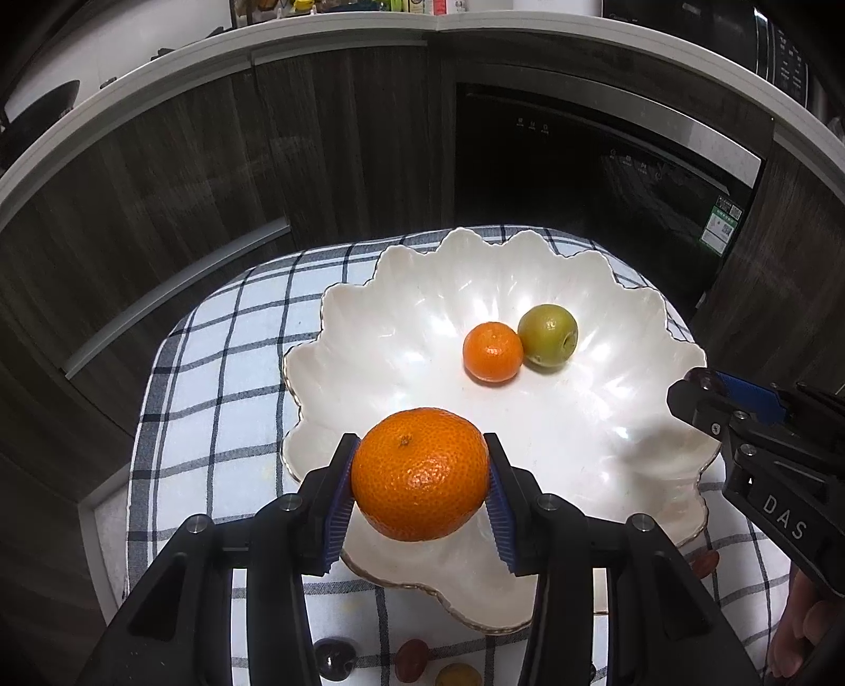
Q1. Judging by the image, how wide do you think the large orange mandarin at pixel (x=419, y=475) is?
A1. around 4.2 centimeters

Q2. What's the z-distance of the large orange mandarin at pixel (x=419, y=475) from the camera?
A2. around 8.4 centimeters

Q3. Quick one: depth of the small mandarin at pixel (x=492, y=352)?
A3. around 21.9 centimeters

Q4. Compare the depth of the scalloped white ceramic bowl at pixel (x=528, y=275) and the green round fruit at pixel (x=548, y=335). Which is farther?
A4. the scalloped white ceramic bowl

